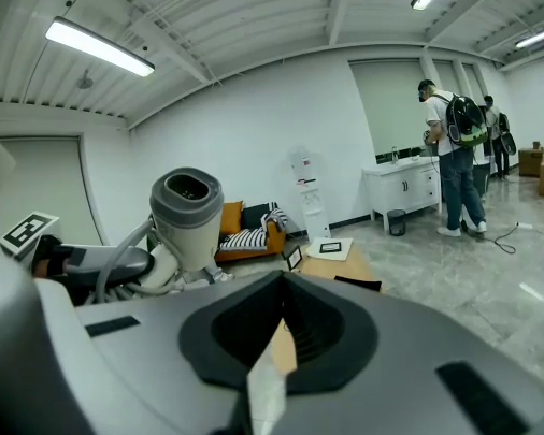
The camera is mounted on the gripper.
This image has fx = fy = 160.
depth at the dryer @ (188, 213)	13cm.
nearest to cam (point (231, 265)|point (428, 269))	Point (428, 269).
point (382, 168) camera distance	171cm.
lens-to-point (373, 200) distance	195cm.
point (302, 82) camera range	178cm.
which farther point (432, 197) vs point (138, 151)	Point (138, 151).
direct distance point (302, 82)–point (432, 197)	241cm.
point (373, 200) ↔ the dryer @ (188, 213) distance	234cm.
